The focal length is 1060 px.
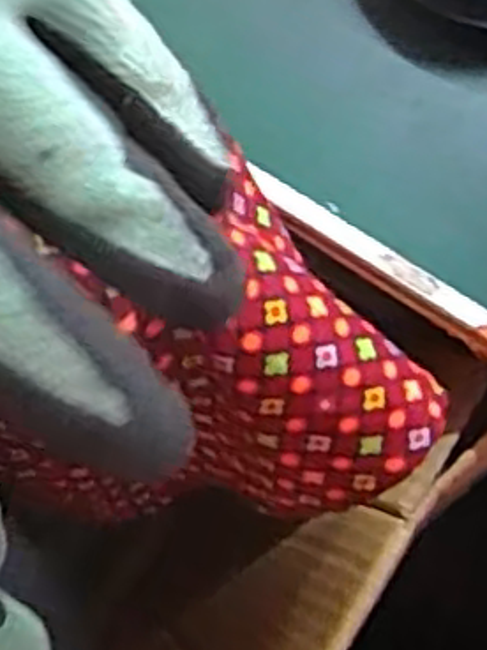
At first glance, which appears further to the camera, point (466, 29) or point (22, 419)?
point (466, 29)

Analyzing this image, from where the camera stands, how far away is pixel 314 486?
1.126 ft

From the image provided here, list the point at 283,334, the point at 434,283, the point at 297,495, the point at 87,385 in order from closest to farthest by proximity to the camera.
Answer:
the point at 87,385 < the point at 283,334 < the point at 297,495 < the point at 434,283

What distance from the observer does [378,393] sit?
0.33 meters

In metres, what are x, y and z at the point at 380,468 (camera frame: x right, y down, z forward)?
(0.043, 0.045, 0.336)

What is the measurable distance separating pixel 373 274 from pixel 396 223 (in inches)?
0.84

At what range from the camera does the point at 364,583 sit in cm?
39.7

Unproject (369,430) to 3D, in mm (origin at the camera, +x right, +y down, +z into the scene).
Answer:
(39, 32, 329)

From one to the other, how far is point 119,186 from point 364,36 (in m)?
0.28

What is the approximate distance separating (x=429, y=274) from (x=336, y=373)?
0.09 meters

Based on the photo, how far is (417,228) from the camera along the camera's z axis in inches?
15.65

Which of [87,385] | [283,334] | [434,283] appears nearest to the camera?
[87,385]

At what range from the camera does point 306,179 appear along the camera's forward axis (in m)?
0.40

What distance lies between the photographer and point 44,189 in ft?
0.52

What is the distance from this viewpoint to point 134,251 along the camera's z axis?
178mm

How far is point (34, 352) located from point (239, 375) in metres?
0.16

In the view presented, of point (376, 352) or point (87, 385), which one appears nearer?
point (87, 385)

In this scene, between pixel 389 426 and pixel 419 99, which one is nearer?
pixel 389 426

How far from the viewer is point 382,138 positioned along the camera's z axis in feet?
1.34

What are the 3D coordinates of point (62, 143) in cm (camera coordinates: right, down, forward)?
(-2.7, -2.7, 15.5)

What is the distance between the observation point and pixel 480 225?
0.40 m

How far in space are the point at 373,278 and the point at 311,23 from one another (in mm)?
109
